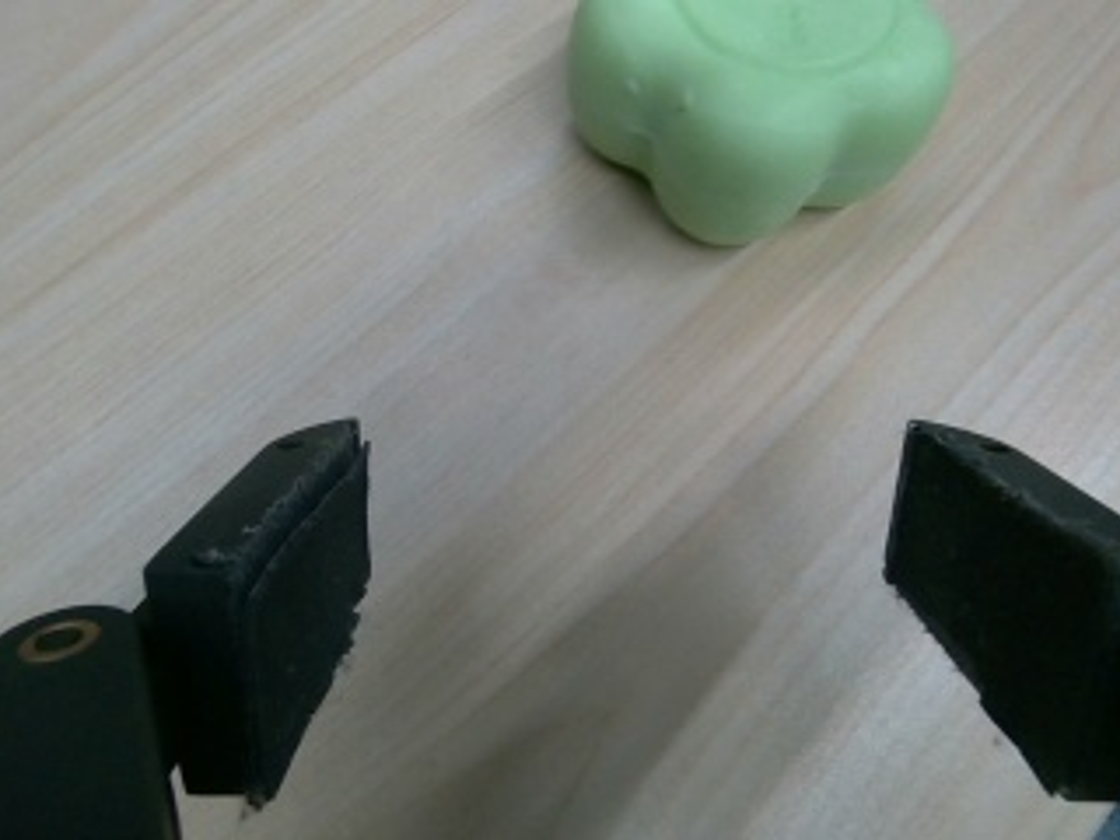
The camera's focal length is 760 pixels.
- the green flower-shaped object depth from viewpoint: 11.8cm
